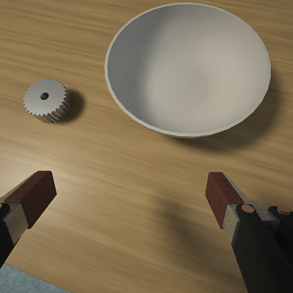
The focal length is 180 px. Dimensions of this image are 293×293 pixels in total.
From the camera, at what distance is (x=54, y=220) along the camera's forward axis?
7.13 inches

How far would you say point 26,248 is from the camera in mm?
175

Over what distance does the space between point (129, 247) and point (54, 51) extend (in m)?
0.27

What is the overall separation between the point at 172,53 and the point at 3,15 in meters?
0.27

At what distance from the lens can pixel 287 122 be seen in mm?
194

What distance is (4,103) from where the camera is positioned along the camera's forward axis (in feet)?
0.75

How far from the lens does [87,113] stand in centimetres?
21.6

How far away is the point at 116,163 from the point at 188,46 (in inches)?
6.82

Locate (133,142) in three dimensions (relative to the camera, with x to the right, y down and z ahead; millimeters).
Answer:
(-15, -5, 200)

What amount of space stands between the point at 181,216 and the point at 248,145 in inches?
4.16

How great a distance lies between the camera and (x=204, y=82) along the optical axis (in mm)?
213

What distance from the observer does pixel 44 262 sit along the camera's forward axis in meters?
0.17

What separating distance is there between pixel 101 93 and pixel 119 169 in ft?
0.33

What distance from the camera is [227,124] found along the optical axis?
162 mm

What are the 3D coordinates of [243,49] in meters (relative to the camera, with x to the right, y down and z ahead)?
(0.108, -0.108, 0.192)

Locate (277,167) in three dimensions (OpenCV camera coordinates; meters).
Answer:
(0.137, 0.022, 0.181)

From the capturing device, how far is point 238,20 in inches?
7.29
